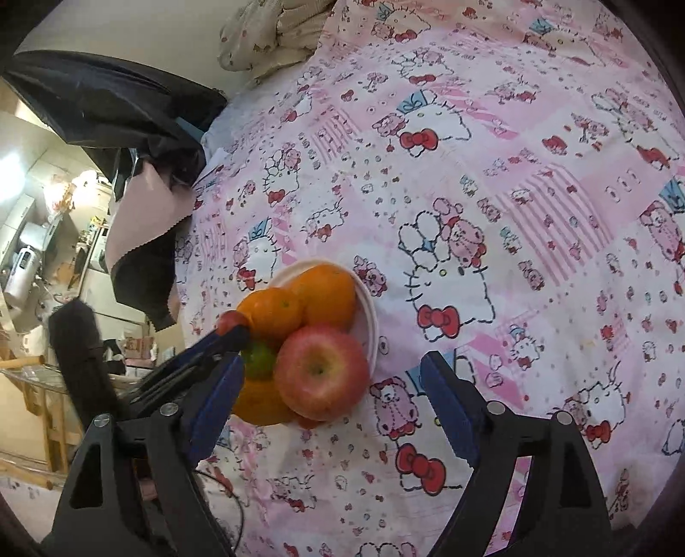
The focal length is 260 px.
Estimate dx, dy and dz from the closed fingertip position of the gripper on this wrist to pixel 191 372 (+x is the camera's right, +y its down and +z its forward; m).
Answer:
(-0.085, 0.016, 0.006)

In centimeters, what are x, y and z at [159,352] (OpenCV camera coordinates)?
(-142.2, 56.3, 180.1)

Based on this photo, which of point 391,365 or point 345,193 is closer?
point 391,365

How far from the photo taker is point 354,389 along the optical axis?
0.194 metres

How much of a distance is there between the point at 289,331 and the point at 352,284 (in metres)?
0.083

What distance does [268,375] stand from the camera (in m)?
0.223

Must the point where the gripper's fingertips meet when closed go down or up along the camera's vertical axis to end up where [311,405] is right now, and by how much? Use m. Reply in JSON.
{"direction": "down", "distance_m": 0.056}

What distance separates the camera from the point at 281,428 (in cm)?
29.2

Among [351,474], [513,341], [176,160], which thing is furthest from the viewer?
[176,160]

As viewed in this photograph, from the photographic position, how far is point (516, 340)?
17.3 cm

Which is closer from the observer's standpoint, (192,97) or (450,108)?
(450,108)

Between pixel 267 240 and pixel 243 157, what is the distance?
32.2cm

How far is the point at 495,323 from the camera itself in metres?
0.190

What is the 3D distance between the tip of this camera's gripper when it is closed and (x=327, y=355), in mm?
72

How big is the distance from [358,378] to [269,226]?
0.314 metres

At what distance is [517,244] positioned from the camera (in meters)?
0.187

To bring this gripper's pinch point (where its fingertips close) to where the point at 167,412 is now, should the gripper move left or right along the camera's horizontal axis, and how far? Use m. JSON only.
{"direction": "left", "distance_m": 0.055}

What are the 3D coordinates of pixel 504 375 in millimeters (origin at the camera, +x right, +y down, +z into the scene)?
(138, 72, 169)

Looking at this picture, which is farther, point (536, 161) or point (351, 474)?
point (351, 474)

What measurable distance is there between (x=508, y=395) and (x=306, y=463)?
0.229 metres

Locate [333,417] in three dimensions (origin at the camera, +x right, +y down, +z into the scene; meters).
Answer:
(0.001, 0.108, 0.196)

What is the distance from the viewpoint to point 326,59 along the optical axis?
1.738 feet

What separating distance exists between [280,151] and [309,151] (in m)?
0.088

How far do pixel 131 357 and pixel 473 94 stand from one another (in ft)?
8.452

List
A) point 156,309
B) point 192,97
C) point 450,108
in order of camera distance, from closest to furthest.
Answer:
point 450,108, point 156,309, point 192,97

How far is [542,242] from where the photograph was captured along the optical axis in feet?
0.560

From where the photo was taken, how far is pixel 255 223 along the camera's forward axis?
0.459 meters
